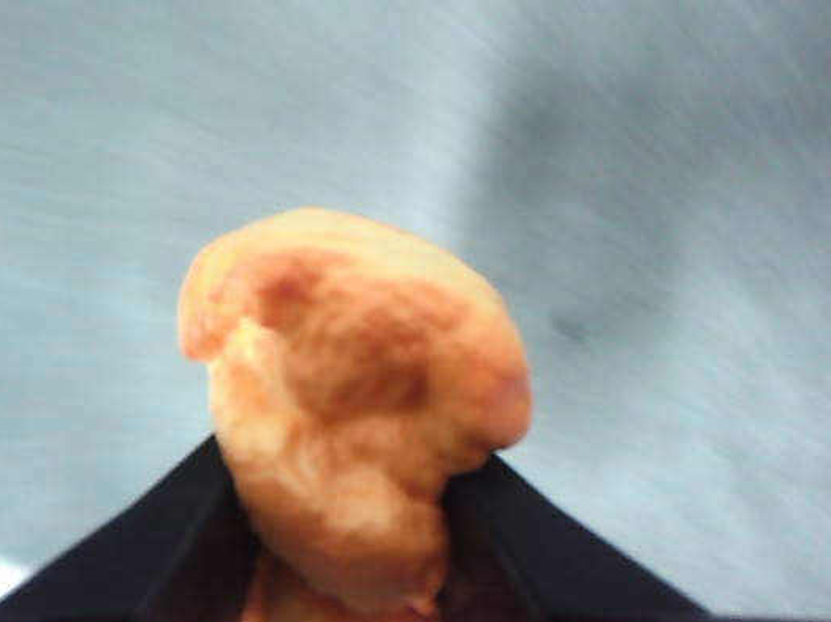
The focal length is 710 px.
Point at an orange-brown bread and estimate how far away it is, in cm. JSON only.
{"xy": [356, 398], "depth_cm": 8.4}
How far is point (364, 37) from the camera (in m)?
0.204
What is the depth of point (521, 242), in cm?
19.5
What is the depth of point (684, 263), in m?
0.181
